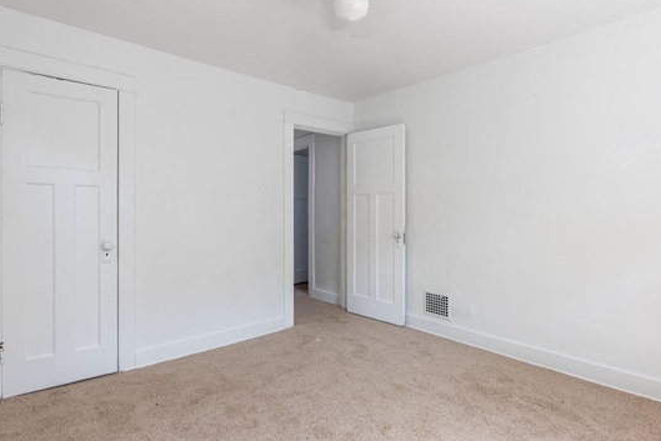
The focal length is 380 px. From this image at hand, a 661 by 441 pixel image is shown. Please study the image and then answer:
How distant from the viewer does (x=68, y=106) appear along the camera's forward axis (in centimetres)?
248

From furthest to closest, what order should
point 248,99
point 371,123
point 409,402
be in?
1. point 371,123
2. point 248,99
3. point 409,402

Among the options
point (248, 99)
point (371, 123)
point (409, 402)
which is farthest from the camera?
point (371, 123)

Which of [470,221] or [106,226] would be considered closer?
[106,226]

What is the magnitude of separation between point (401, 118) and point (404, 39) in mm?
1155

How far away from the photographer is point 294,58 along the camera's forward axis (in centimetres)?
293

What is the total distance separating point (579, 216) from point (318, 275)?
3054 millimetres

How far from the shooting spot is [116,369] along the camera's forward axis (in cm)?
271

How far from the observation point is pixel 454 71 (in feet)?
10.6

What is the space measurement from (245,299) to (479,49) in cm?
278

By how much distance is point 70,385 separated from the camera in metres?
2.50

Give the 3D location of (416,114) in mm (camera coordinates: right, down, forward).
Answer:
(825, -1019, 3576)

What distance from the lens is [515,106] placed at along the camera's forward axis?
2.89m

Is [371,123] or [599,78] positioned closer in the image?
[599,78]

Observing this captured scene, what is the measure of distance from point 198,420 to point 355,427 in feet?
2.81

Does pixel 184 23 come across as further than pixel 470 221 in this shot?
No

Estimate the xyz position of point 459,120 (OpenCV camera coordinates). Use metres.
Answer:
(1.12, -0.87, 3.25)

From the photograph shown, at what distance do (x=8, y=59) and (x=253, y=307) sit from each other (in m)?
2.43

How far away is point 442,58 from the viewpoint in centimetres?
294

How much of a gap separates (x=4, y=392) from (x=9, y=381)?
0.21ft

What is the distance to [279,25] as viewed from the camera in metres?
2.42

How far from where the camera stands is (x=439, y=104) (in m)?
3.39

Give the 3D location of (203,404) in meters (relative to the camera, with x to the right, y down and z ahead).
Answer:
(-0.75, 1.08, 2.27)
